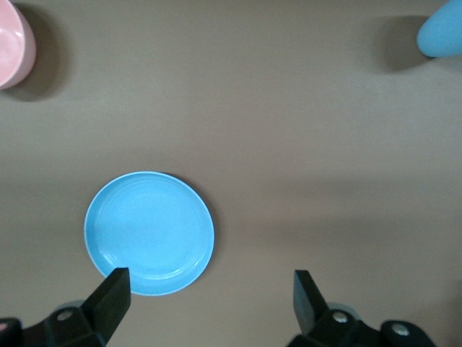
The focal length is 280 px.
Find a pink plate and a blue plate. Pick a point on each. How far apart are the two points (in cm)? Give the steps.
Pink plate: pixel (15, 72), depth ≈ 35.5 cm
Blue plate: pixel (149, 225), depth ≈ 44.2 cm
Offset in the image plane ≈ 25.8 cm
Depth offset = 44.2 − 35.5 = 8.7 cm
Distance = √(offset in the image plane² + depth offset²) = √(25.8² + 8.7²) = 27.2 cm
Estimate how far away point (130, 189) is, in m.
0.429
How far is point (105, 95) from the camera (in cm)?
41.5
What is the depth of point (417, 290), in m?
0.465
